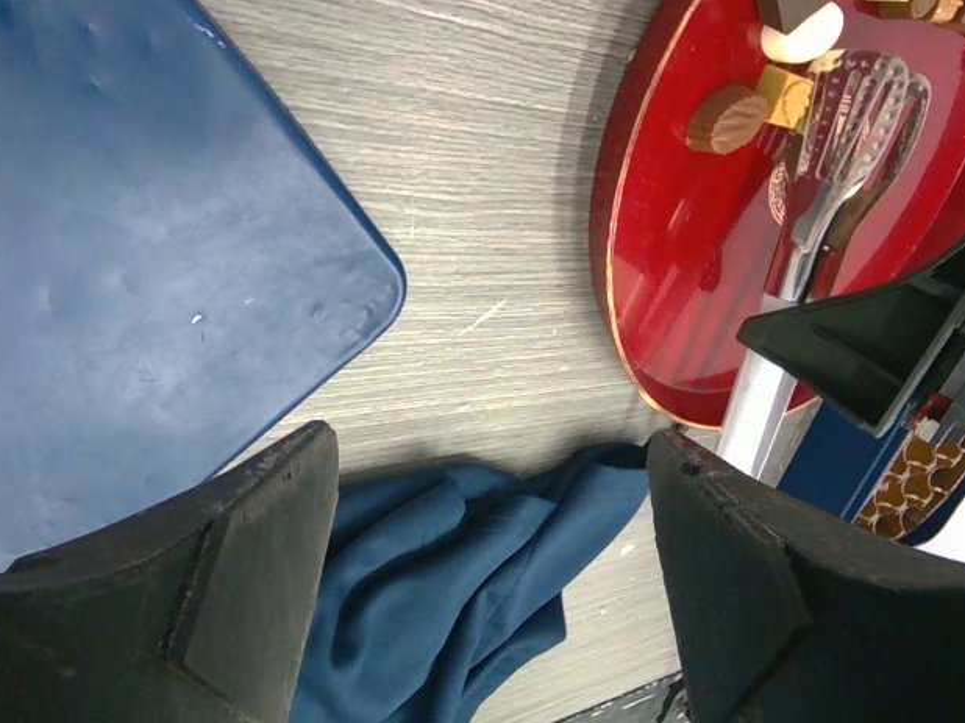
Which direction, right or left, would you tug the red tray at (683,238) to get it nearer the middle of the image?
left
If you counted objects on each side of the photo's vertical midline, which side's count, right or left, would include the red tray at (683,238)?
right
